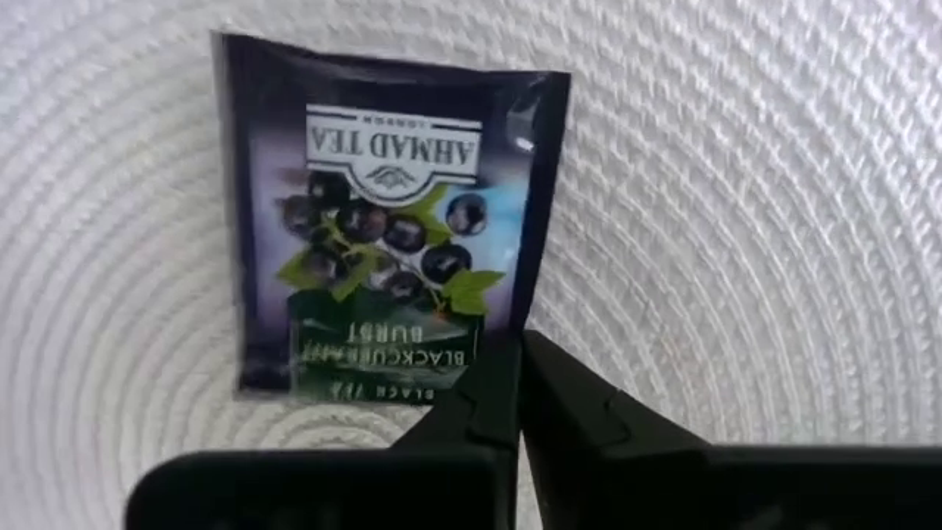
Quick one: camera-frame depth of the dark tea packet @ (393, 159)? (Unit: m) About 0.092 metres.
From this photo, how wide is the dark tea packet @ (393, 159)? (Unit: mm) About 63 millimetres.
